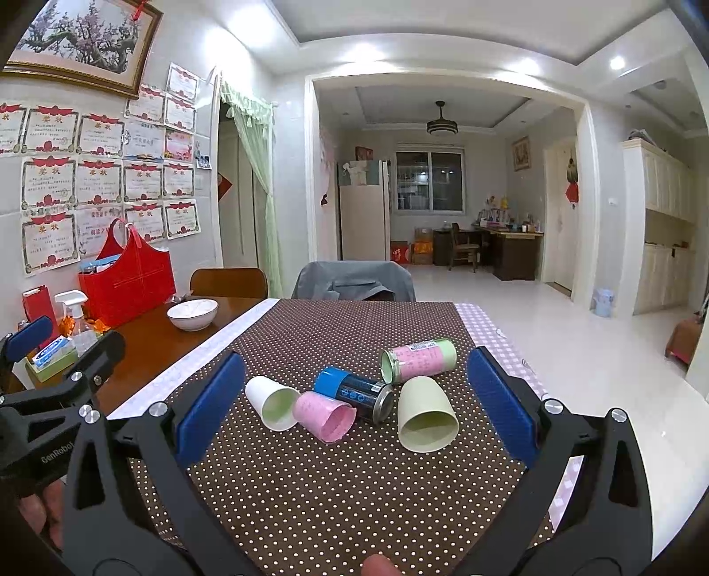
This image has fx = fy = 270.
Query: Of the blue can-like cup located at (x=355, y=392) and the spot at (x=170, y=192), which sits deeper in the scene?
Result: The spot at (x=170, y=192)
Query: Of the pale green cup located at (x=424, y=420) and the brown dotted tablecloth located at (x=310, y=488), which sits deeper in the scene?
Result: The pale green cup
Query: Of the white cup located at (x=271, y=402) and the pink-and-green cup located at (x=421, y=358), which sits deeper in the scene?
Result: The pink-and-green cup
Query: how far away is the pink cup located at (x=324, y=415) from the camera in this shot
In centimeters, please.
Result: 32.5cm
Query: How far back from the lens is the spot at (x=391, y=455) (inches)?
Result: 12.0in
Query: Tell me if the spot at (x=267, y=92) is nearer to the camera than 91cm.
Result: No
